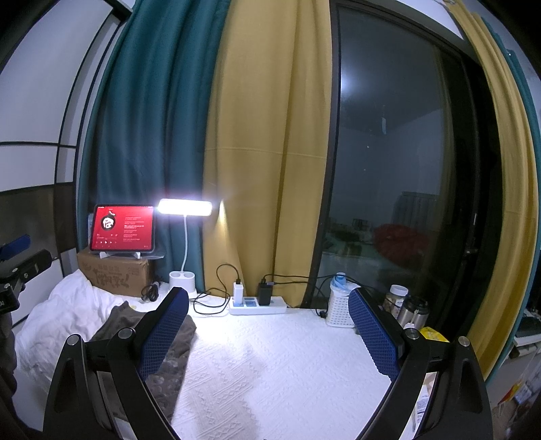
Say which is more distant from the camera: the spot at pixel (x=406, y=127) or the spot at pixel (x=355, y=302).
the spot at pixel (x=406, y=127)
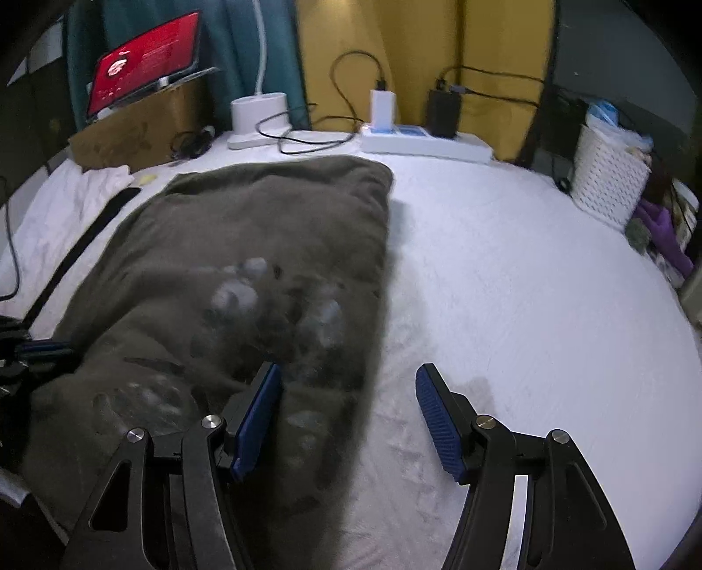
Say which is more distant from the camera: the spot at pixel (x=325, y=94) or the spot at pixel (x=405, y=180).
the spot at pixel (x=325, y=94)
